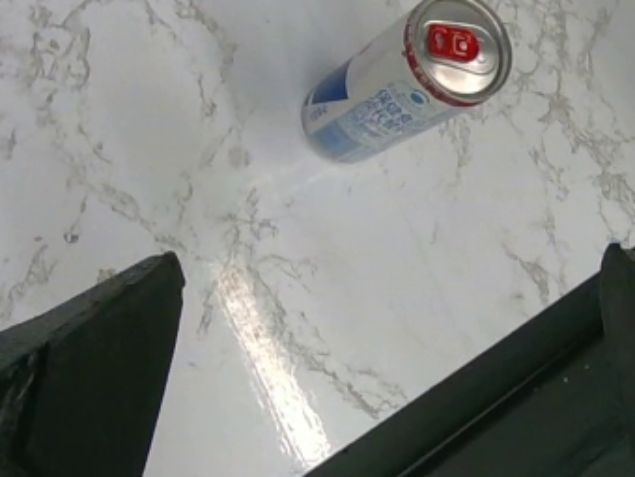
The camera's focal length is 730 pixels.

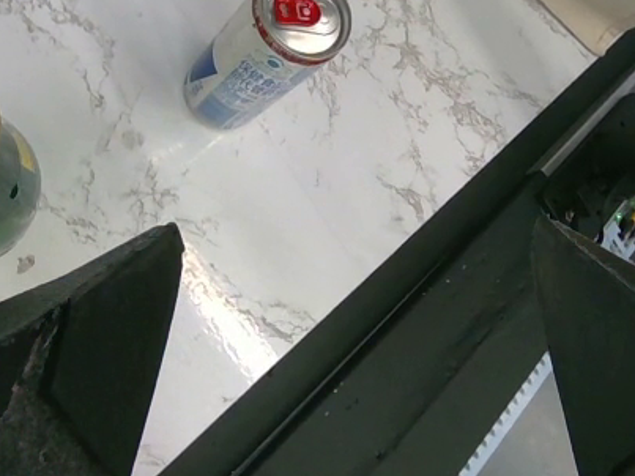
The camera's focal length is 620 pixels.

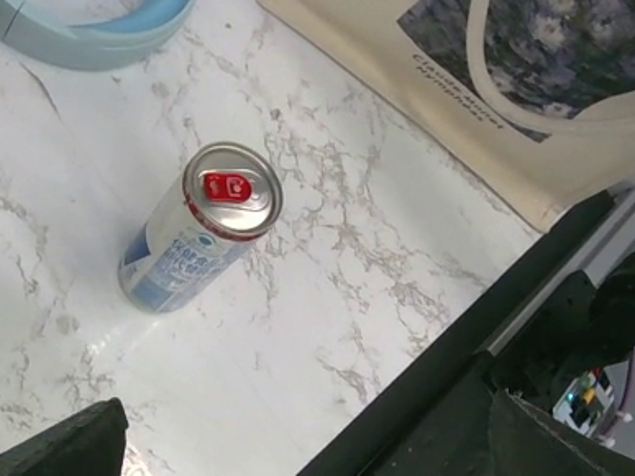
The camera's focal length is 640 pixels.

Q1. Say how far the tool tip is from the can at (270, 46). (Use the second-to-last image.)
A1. approximately 170 mm

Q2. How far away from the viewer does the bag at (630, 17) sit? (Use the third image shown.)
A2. approximately 410 mm

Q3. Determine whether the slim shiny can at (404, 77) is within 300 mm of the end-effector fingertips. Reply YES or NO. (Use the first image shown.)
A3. YES

